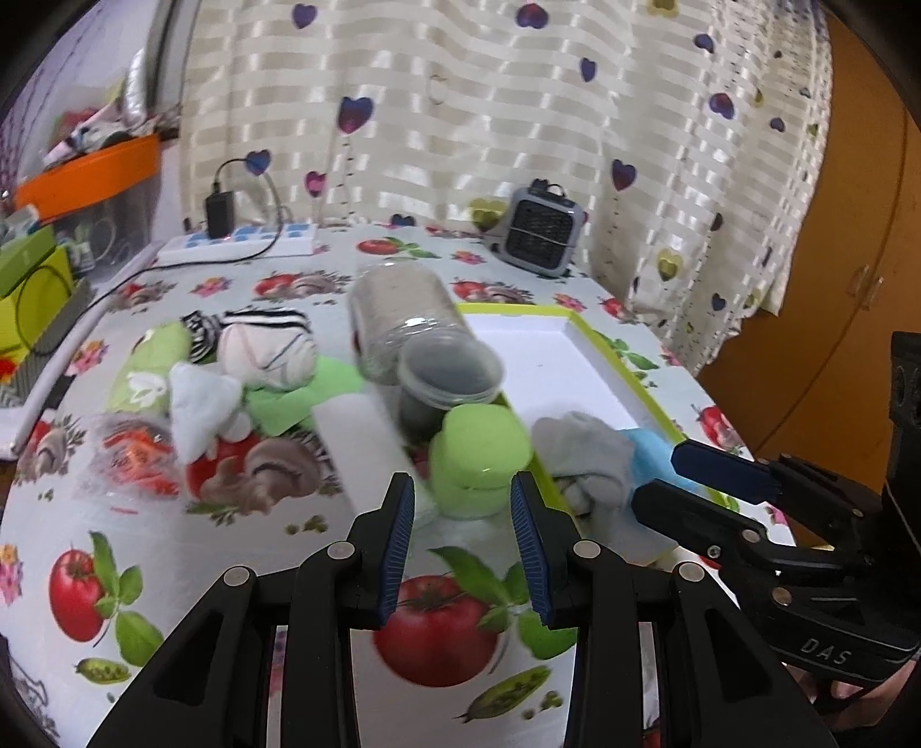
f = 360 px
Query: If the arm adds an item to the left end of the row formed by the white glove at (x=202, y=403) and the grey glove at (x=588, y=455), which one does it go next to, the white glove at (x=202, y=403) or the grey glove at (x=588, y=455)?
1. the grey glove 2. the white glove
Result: 2.
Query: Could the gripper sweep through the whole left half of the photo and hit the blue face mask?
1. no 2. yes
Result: 1.
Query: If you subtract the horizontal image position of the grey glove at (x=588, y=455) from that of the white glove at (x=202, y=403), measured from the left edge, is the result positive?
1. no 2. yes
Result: 1.
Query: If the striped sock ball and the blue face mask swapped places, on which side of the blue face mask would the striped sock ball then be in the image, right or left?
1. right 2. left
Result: 1.
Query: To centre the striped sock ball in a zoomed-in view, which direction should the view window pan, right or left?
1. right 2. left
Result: 2.
